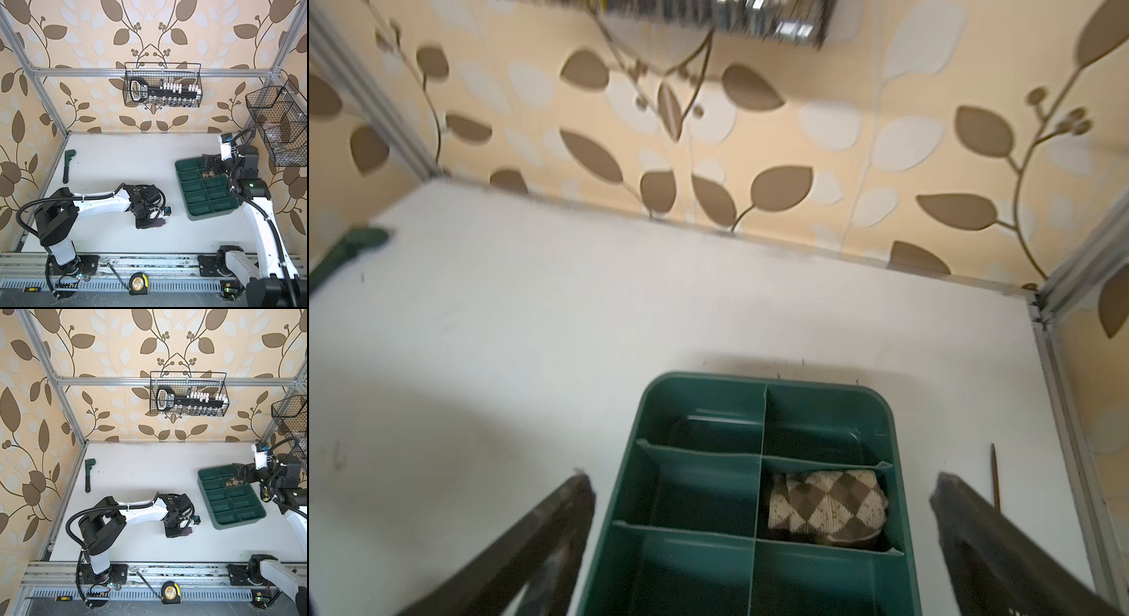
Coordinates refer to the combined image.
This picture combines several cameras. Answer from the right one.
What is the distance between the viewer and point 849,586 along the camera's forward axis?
30.1 cm

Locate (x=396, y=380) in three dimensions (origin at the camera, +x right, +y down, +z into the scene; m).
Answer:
(-0.396, 0.084, 0.490)

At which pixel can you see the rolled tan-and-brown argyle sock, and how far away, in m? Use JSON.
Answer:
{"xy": [827, 506], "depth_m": 0.279}

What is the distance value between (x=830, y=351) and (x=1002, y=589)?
0.383m

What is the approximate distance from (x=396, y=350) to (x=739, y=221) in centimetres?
50.8

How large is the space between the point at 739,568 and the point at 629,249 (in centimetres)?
44.7

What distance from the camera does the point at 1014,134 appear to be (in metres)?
0.351

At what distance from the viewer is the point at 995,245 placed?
1.471 ft

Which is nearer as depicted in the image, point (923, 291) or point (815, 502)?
point (815, 502)

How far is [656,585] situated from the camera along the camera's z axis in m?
0.326

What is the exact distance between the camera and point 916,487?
336 mm

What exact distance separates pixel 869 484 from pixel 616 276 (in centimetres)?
44.0

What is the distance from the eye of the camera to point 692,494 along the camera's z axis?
0.366 meters

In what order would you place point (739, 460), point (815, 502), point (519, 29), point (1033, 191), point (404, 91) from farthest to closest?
point (404, 91) > point (519, 29) > point (1033, 191) > point (739, 460) > point (815, 502)

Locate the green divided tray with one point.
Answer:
[764,378]

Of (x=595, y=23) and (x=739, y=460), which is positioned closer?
(x=739, y=460)

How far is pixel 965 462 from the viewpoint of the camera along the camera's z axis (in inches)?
13.49

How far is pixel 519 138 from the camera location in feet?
2.139

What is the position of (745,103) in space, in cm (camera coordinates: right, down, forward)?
(3.8, -25.5, 45.0)
